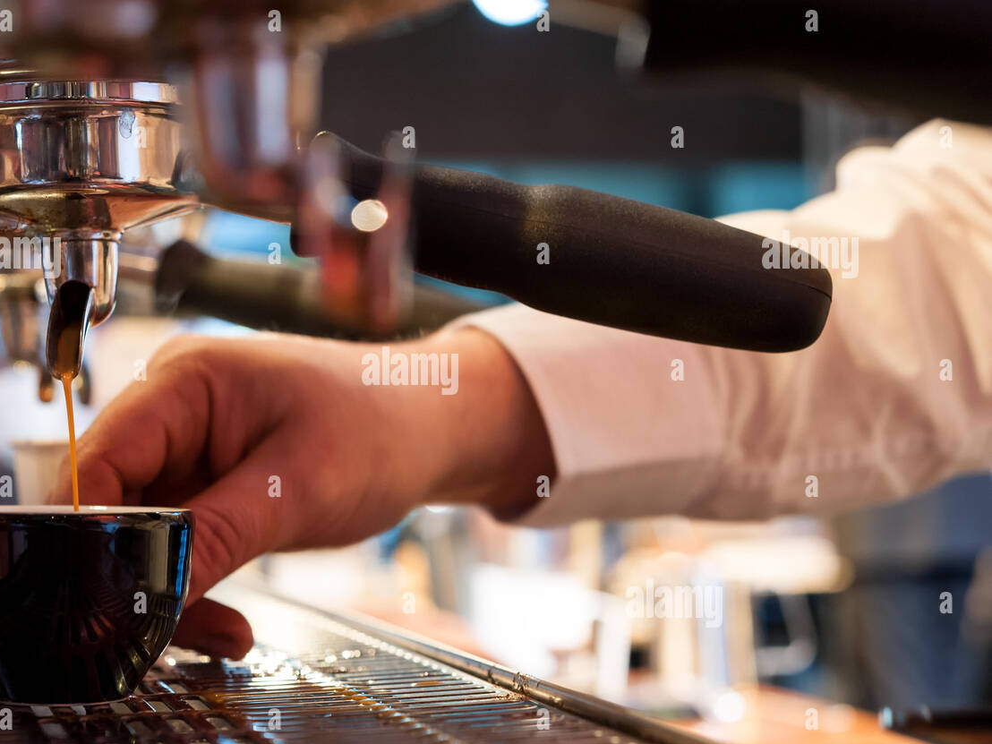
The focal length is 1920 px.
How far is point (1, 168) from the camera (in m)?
0.481
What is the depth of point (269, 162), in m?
0.340
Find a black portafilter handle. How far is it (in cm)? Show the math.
Pixel: (603, 259)
Edges: (296, 226), (827, 311)
Size in the image = √((827 - 296)² + (311 - 226)²) = 538 px
Real size ≈ 12.7 cm
Depth = focal length · real size / size in the image = 1920 · 12.7 / 538 = 45.3 cm
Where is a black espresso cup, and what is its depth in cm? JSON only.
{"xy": [60, 594], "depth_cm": 47.2}
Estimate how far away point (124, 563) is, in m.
0.473
